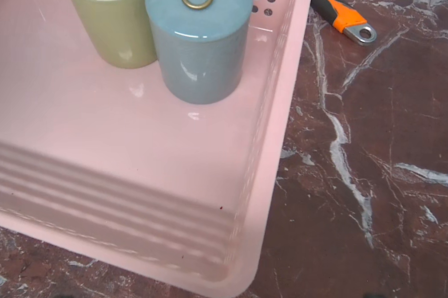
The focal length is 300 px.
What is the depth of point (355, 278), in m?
0.23
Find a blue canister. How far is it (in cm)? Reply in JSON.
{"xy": [199, 3], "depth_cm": 20.7}
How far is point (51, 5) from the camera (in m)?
0.32
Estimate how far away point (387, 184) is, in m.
0.26
